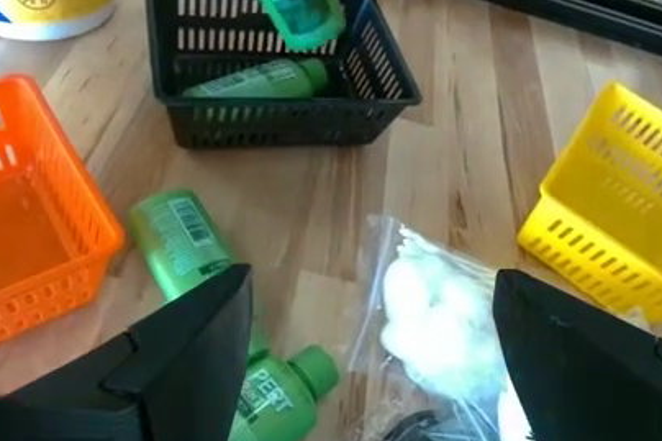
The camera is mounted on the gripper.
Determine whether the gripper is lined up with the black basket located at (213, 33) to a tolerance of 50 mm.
No
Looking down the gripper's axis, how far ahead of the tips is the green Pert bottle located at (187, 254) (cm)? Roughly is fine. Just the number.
14
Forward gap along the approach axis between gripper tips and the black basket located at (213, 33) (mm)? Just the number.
287
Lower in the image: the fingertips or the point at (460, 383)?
The point at (460, 383)
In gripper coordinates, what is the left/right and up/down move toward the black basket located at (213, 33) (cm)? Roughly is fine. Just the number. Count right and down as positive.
-9, -4
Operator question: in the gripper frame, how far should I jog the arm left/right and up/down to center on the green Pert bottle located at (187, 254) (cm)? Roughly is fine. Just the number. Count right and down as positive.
-8, 5
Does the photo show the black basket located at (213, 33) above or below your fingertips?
Above
